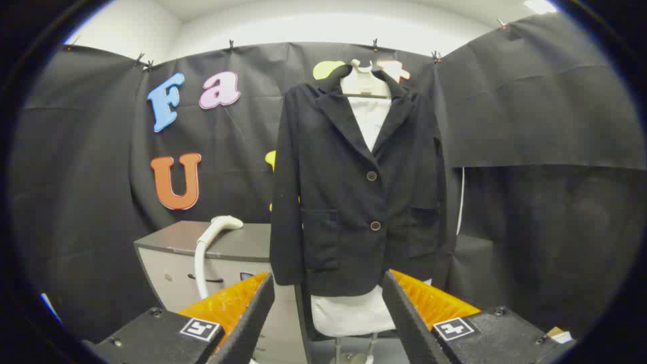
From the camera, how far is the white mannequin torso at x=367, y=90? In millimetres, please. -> around 534 mm
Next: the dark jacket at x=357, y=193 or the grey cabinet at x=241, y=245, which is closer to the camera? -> the dark jacket
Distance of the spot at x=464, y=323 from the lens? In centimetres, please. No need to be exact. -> around 6 cm
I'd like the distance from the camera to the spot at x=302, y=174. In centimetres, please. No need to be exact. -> around 48 cm
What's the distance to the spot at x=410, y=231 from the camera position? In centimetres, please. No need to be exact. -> around 48 cm
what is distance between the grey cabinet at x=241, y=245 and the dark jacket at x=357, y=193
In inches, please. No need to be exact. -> around 14 in
